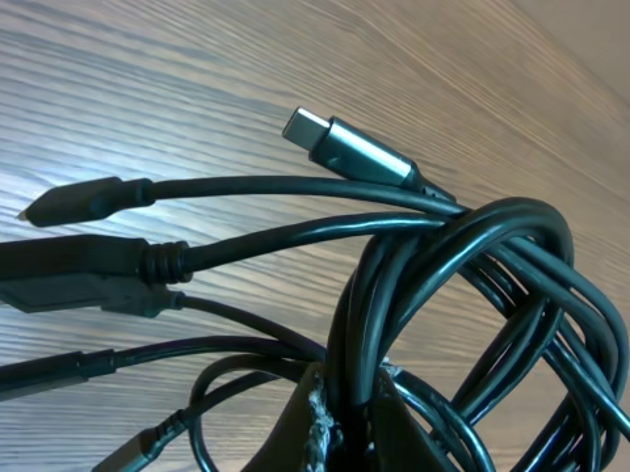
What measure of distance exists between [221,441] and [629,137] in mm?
759

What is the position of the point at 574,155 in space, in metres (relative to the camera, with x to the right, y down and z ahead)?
(0.367, -0.115, 0.570)

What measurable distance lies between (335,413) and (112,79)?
281 millimetres

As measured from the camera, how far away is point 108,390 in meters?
0.275

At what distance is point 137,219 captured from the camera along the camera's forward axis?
29.0 centimetres

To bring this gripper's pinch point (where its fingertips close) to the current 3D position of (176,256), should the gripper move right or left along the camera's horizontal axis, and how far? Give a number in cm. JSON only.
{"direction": "left", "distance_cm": 4.1}

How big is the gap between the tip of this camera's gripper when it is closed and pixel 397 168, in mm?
52

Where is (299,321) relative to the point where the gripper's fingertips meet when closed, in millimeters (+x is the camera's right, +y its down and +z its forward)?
(-19, 34, 247)

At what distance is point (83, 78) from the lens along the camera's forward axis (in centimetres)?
28.1

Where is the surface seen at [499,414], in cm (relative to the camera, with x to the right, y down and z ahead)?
(20.3, 19.8, 45.0)

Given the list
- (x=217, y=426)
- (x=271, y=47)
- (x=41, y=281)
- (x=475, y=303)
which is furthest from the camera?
(x=475, y=303)

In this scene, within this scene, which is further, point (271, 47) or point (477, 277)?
point (271, 47)

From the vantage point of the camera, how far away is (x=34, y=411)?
25.6cm

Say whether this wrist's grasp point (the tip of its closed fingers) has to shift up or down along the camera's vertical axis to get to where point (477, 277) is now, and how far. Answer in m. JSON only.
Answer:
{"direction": "up", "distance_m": 0.023}

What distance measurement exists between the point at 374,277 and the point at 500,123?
47.1cm

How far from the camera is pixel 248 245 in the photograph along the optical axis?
0.100 m

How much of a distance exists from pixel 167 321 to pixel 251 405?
0.088m

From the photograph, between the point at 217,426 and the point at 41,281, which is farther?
the point at 217,426

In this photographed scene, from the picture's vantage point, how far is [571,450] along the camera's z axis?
0.410 feet

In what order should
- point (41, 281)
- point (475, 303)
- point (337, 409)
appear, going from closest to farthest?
1. point (337, 409)
2. point (41, 281)
3. point (475, 303)

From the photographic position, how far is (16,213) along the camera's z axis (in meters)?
0.259

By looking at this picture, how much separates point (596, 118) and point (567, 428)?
64.5cm

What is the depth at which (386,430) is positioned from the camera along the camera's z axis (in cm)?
6.5

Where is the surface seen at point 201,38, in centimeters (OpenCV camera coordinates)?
(-8.2, -14.4, 31.9)

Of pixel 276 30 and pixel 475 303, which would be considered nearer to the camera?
pixel 276 30

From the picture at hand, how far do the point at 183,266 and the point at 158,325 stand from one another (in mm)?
205

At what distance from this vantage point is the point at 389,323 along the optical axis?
8.8cm
